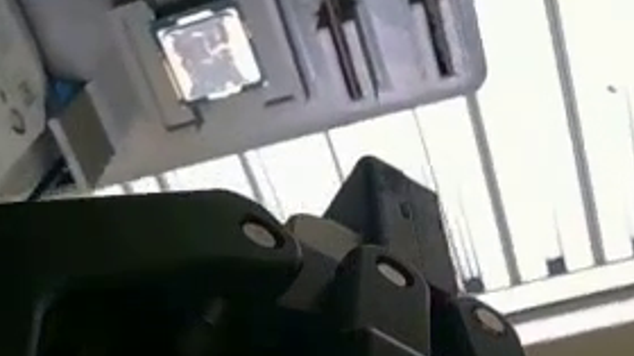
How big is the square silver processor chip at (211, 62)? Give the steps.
True size ≈ 3.5 cm
Edges: (194, 12), (223, 98)
Size in pixels = √((223 - 194)² + (98 - 12)²) = 91 px
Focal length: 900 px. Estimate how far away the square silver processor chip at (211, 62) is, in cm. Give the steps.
Distance = focal length · true size / size in pixels = 900 · 3.5 / 91 = 34.6 cm
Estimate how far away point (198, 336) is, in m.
0.106
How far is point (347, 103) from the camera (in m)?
0.366
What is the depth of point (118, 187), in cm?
40.3
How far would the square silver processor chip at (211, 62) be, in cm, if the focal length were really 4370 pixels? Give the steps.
Distance = focal length · true size / size in pixels = 4370 · 3.5 / 91 = 168.1 cm
